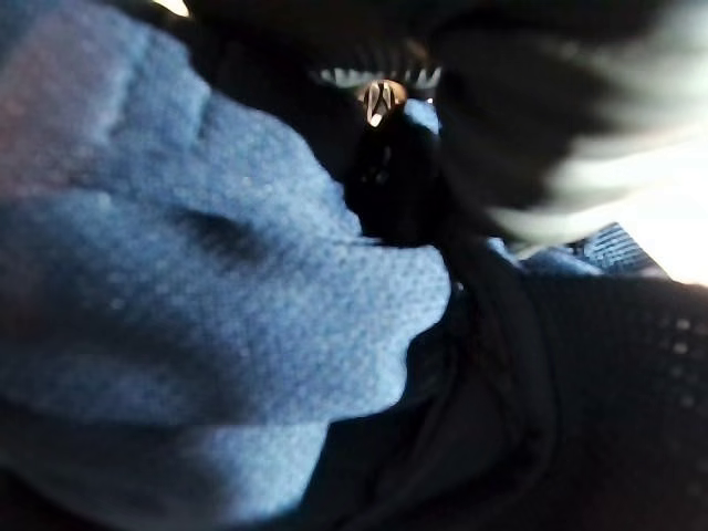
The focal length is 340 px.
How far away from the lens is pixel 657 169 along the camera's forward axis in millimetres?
64

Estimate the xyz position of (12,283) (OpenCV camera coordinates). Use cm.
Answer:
(-6.3, 0.0, 6.2)

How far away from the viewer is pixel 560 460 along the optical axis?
0.080 meters

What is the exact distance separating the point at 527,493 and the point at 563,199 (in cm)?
6.6

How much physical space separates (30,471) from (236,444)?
0.047 m

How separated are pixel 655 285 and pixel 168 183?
9.4 centimetres

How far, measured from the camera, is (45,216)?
0.204 feet

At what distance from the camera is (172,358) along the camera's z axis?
6.6cm

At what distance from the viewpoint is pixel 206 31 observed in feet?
0.236

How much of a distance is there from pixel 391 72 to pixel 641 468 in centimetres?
9.5

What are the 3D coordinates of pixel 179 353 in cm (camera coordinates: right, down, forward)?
(-3.5, 1.3, 6.6)

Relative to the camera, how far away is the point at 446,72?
66 millimetres

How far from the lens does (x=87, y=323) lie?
0.066 m

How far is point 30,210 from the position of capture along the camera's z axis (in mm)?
62

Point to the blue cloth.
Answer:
[222, 300]
